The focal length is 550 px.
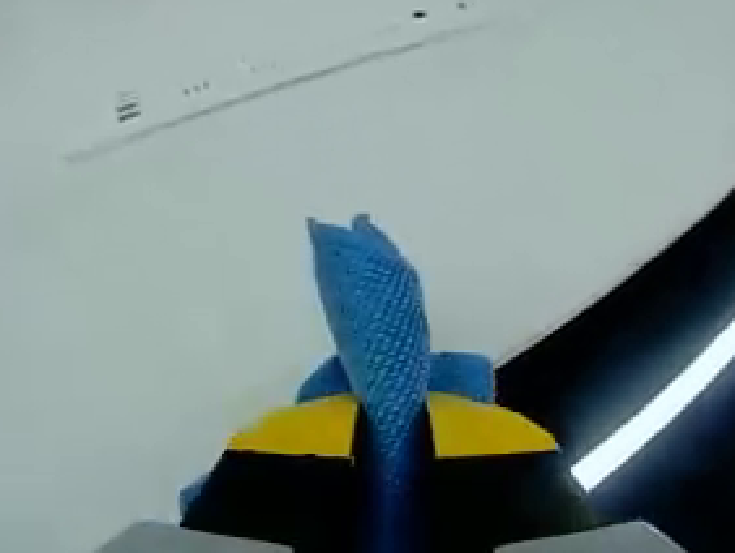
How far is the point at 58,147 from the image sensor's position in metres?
0.27

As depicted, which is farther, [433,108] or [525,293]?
[433,108]

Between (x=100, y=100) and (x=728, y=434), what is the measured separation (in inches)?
13.67

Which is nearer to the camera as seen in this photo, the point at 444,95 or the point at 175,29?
the point at 444,95

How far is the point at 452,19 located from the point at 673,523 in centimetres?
31.8

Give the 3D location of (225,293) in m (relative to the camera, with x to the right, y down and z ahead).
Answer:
(-0.052, 0.007, 0.198)

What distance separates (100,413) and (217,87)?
0.20 metres

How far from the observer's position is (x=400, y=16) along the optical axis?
338mm

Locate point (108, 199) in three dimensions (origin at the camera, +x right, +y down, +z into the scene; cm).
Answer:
(-12.0, -3.1, 23.4)

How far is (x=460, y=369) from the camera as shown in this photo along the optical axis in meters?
0.14

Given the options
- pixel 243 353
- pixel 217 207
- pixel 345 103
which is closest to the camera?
pixel 243 353

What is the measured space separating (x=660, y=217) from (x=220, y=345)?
179 mm

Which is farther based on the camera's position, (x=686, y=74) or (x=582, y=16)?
(x=582, y=16)

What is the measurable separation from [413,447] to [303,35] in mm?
297

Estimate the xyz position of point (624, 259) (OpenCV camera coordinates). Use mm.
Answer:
(97, -3, 195)

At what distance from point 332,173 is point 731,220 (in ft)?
0.57

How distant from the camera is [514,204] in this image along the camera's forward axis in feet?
0.71

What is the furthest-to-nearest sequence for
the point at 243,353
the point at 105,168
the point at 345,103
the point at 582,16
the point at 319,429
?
the point at 582,16 → the point at 345,103 → the point at 105,168 → the point at 243,353 → the point at 319,429

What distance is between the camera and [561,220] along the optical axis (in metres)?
0.21

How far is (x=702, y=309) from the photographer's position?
0.17 metres

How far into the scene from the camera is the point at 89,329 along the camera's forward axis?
0.618 ft

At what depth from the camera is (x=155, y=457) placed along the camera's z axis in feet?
0.52

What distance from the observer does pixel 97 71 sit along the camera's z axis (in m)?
0.32
